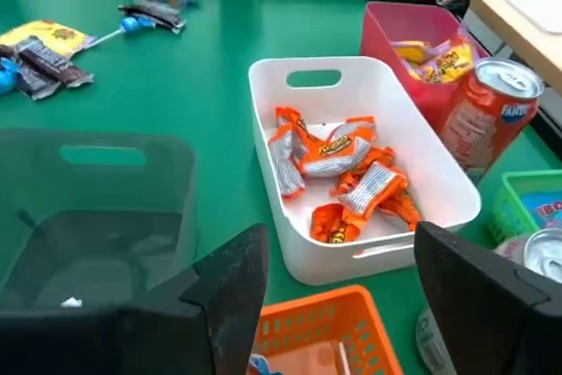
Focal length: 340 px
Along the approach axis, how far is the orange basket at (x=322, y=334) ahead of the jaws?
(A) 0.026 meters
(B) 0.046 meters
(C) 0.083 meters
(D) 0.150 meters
(C)
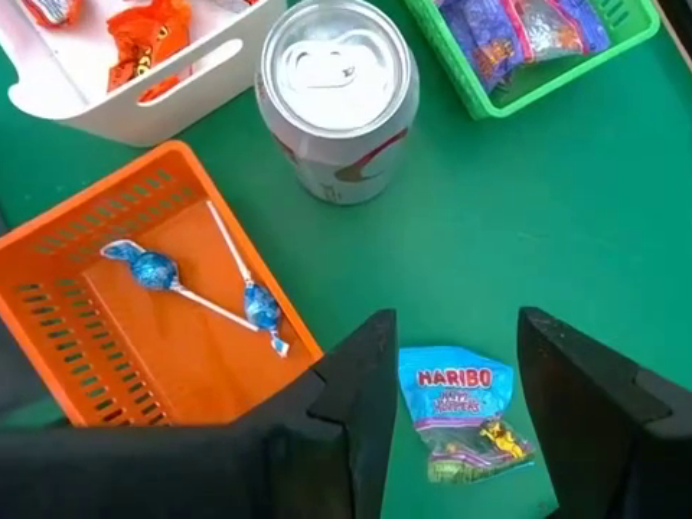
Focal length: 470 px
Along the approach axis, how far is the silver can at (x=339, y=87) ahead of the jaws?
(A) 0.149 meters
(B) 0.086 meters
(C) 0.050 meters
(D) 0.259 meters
(B)
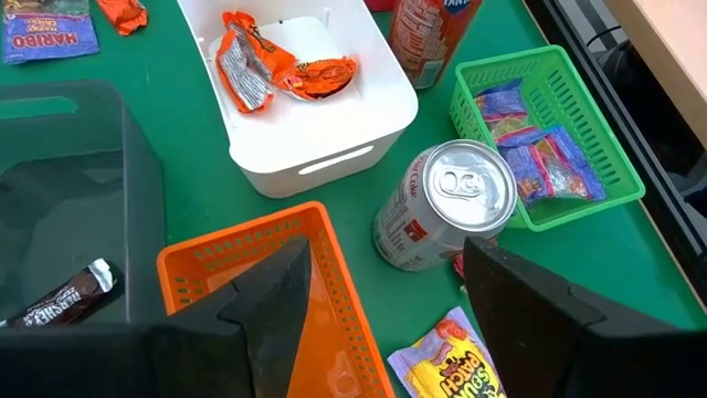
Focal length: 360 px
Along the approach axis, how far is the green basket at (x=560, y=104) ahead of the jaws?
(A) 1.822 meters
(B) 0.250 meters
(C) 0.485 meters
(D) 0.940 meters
(B)
